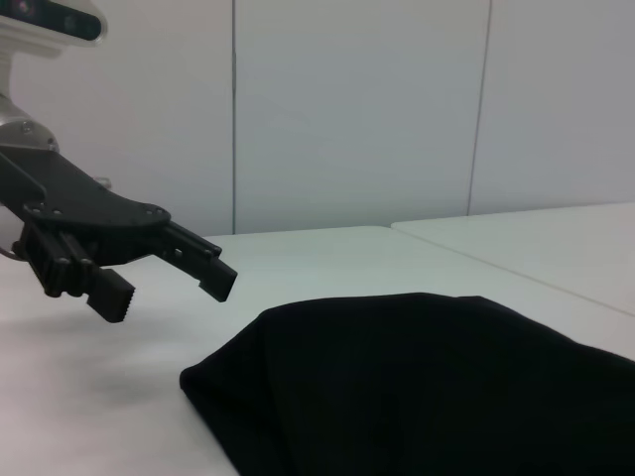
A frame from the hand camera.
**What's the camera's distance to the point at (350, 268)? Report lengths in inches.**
I'd say 25.8 in.

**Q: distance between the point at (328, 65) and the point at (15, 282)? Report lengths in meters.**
I'd say 0.489 m.

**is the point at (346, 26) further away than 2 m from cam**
no

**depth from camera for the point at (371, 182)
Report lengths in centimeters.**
The depth is 91.4 cm.

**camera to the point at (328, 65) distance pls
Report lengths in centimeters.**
About 83.6 cm.

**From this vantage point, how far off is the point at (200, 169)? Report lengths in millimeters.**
Roughly 802 mm from the viewpoint.

